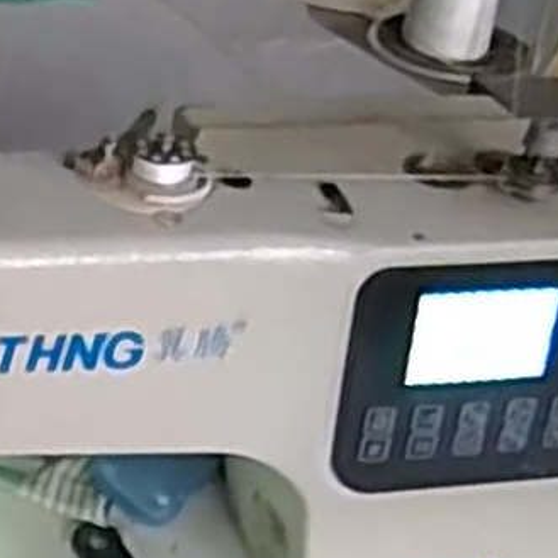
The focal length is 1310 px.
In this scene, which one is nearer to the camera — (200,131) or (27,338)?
(27,338)

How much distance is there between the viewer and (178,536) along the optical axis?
666 mm

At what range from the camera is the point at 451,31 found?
3.146ft

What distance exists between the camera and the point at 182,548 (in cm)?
66.0

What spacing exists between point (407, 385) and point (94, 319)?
0.133 metres

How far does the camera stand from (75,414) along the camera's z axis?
0.499m

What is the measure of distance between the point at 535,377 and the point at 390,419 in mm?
63

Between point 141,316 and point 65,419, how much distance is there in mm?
52

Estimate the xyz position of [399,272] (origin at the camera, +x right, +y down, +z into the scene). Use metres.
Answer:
(0.045, -0.003, 0.509)

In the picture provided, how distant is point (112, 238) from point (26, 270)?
37 mm

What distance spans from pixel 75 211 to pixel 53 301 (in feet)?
0.128

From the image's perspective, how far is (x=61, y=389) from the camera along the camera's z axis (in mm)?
491

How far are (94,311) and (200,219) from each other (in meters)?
0.055

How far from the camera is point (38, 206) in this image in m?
0.487

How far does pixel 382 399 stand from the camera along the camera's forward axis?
533 mm

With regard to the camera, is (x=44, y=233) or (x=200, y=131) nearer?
(x=44, y=233)

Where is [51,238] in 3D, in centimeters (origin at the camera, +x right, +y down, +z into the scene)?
(-8.3, -1.5, 47.3)

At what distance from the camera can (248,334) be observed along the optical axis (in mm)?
504

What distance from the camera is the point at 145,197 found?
19.67 inches

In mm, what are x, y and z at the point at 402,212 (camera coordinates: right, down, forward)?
(48, -26, 521)
